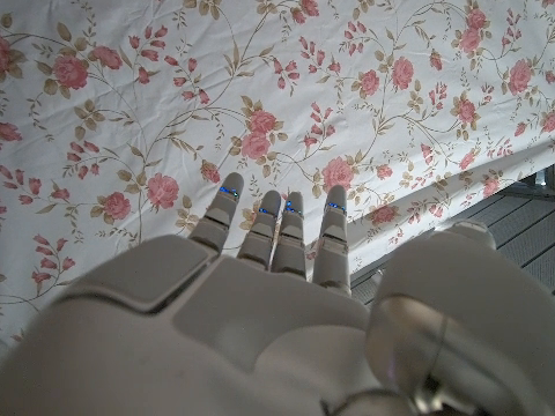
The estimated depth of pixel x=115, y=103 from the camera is 519 mm.
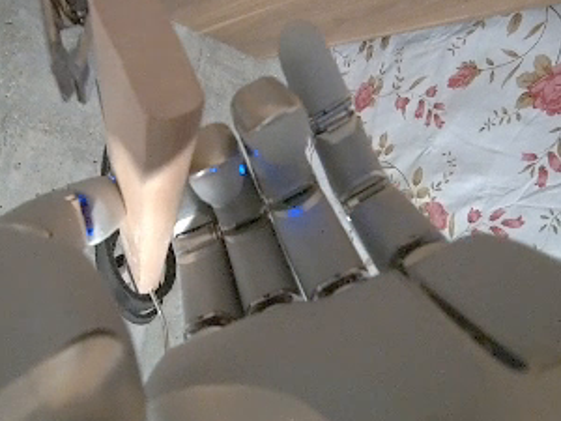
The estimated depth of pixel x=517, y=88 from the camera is 573 mm.
